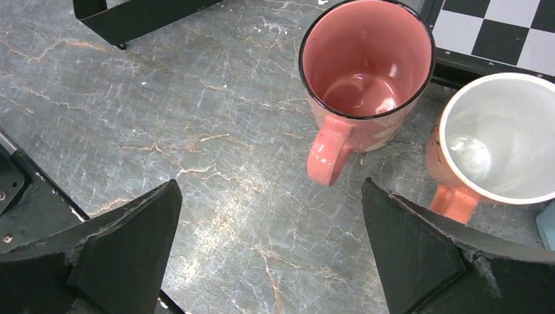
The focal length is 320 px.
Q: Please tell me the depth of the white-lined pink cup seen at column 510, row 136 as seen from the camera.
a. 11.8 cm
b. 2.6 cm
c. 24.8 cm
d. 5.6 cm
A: c
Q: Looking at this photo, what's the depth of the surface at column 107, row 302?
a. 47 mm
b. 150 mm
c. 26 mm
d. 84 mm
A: d
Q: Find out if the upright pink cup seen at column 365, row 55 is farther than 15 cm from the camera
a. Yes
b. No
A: a
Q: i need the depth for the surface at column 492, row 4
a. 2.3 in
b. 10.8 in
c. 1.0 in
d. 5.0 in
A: b
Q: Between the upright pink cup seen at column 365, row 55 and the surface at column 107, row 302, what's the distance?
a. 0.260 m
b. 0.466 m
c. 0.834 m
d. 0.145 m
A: a
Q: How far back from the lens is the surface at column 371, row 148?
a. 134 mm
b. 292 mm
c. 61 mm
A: b
